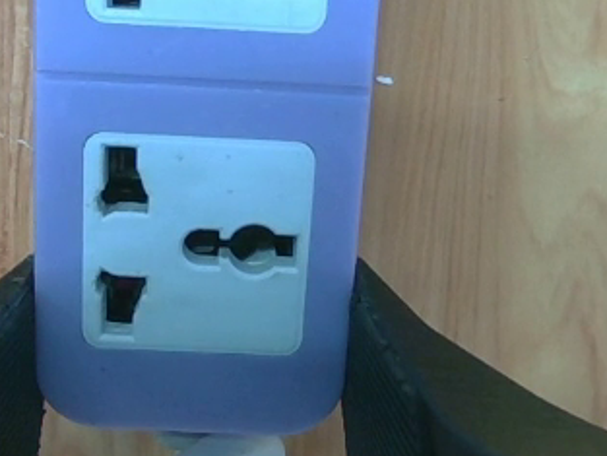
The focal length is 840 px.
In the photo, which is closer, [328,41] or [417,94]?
[328,41]

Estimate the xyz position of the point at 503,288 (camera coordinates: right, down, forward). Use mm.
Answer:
(40, 12, 173)

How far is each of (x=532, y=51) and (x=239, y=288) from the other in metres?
0.074

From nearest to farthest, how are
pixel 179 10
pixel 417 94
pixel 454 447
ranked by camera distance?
pixel 454 447, pixel 179 10, pixel 417 94

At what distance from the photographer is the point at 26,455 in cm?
12.2

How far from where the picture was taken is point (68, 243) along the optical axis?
121 millimetres

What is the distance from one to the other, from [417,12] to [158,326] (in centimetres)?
7.4

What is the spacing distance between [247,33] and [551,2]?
67 millimetres

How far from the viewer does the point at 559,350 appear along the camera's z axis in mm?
179

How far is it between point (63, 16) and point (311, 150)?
0.130 feet

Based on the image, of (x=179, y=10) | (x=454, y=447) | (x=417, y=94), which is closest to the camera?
(x=454, y=447)

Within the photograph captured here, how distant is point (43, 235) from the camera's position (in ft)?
0.396

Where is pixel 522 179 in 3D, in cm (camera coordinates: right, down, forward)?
(4.2, -1.0, 16.5)

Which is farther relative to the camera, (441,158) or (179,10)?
(441,158)

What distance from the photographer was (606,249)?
6.76 inches

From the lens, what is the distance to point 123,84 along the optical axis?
0.378 ft

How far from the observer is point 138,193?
12.2cm

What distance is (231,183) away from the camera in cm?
12.0

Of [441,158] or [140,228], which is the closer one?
[140,228]

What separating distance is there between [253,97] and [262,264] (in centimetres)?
2.6

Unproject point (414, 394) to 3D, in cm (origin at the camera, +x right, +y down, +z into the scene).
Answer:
(1.1, 1.7, 8.9)

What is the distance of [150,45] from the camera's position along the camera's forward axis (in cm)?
11.4
